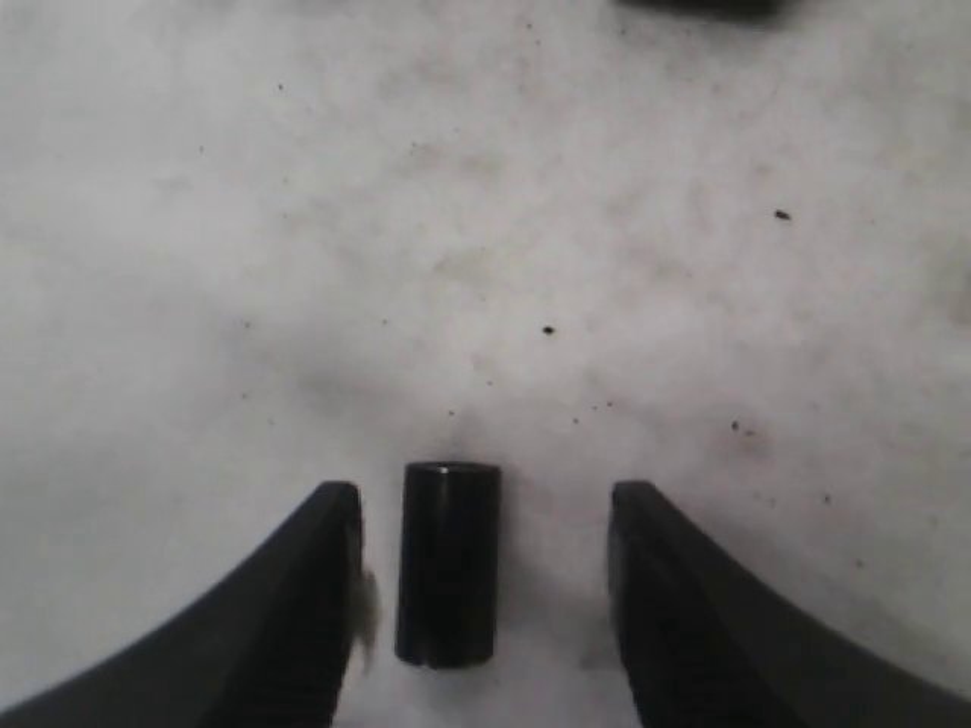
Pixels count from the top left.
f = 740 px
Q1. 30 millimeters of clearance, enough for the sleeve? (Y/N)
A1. Y.

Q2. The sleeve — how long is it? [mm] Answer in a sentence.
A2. Taking its longest dimension, the sleeve measures about 35 millimeters.

